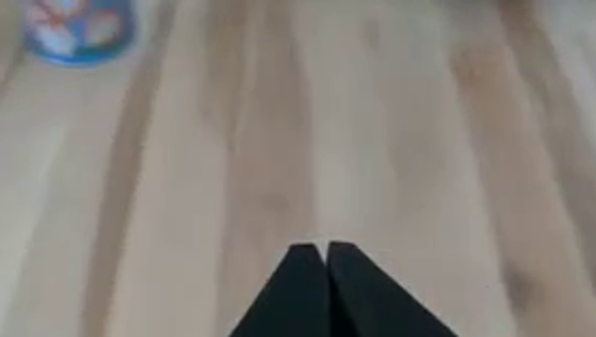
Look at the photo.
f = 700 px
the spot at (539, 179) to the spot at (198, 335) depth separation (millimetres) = 93
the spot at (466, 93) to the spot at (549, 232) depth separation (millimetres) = 67
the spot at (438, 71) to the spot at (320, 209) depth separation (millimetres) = 90
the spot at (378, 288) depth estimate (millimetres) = 88
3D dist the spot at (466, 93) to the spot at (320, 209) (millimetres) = 137
